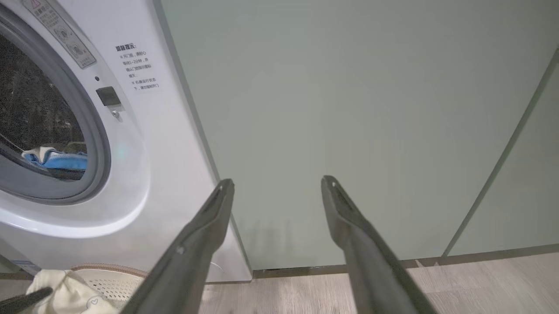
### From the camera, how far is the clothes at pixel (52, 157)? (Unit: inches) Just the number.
14.5

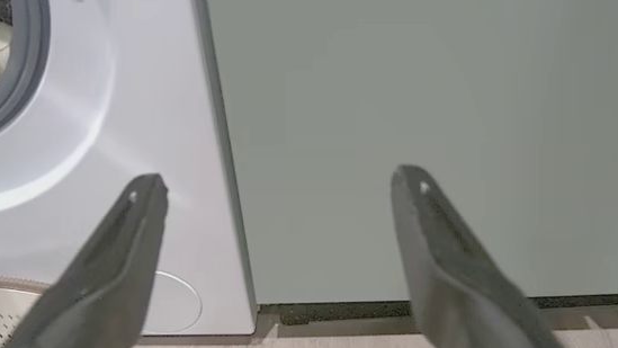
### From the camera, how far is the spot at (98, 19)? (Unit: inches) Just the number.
17.7

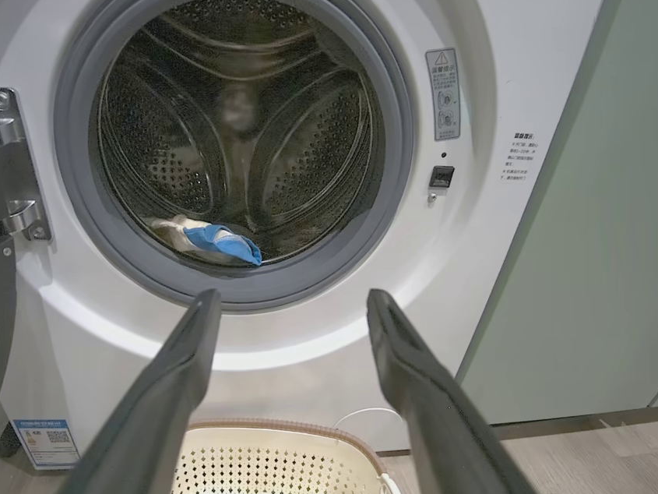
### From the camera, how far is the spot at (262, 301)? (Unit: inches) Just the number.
16.9

